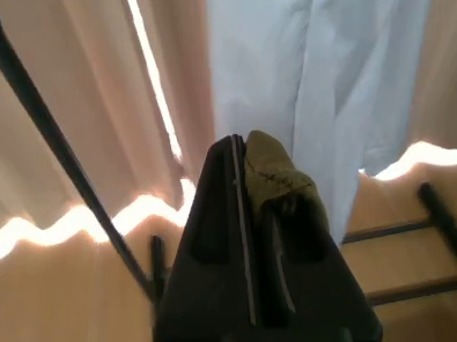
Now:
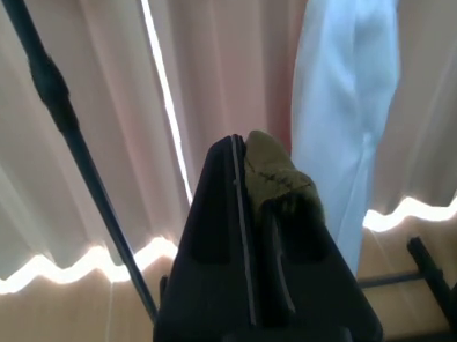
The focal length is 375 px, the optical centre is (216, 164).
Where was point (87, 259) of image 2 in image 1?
[69, 218]
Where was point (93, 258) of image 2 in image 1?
[76, 217]
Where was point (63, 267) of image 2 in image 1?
[43, 227]
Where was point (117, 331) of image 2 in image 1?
[105, 295]
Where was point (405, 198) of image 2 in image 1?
[414, 143]
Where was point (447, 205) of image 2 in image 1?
out of view
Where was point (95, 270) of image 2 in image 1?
[81, 232]
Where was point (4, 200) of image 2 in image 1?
out of view
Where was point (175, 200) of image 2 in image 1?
[157, 150]
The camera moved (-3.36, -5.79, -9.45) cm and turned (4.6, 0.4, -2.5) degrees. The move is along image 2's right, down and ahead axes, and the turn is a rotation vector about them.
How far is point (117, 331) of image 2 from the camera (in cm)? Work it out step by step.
In image 1: (105, 295)
Lens distortion: small
Corrected for the turn = (105, 295) rotated by (-4.6, -0.4, 2.5) degrees = (92, 325)
Shift in x = 92 − 117 = -25 px
Pixels from centre = 92 − 216 = -124 px
Depth = (focal length × move right − pixels from centre × move ahead) / shift = (375 × (-3.36) − (-124) × (-9.45)) / (-25) = (-1260 − 1171.8) / (-25) = -2431.8 / (-25) = 97.3 cm
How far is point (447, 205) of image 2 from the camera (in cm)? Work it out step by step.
In image 1: out of view, so can't triangulate
Estimated depth ≈ 102.4 cm
